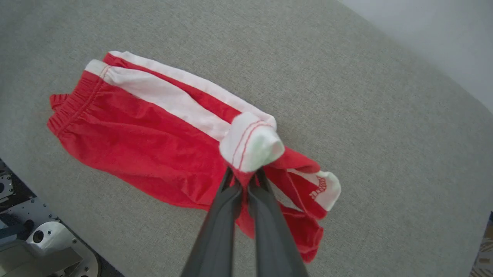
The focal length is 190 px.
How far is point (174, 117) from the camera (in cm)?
20.2
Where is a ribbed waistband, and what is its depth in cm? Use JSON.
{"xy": [69, 104], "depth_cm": 19.7}
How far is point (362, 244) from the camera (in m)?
0.21
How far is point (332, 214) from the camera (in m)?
0.22
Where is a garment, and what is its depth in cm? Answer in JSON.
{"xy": [141, 120], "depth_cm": 20.1}
